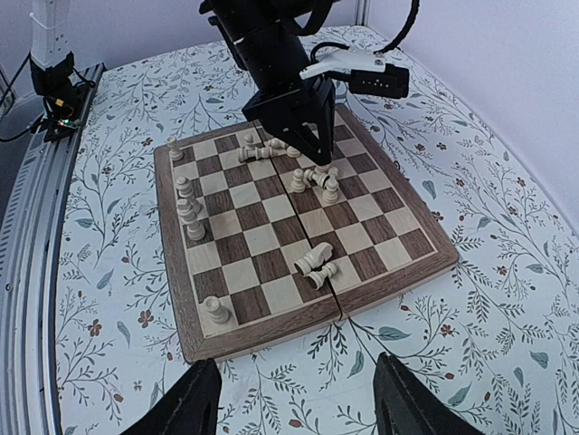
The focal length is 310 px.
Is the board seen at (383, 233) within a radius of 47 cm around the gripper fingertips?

Yes.

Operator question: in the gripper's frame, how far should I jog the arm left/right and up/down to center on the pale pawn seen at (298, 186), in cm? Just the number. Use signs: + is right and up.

(0.9, -2.6)

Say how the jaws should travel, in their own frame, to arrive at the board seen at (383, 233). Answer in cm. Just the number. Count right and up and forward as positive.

(9.5, -6.0, 20.8)

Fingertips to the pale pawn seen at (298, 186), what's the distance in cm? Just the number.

25.5

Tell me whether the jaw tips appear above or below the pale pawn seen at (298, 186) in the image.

Below.

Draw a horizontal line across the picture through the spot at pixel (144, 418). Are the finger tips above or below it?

Above.

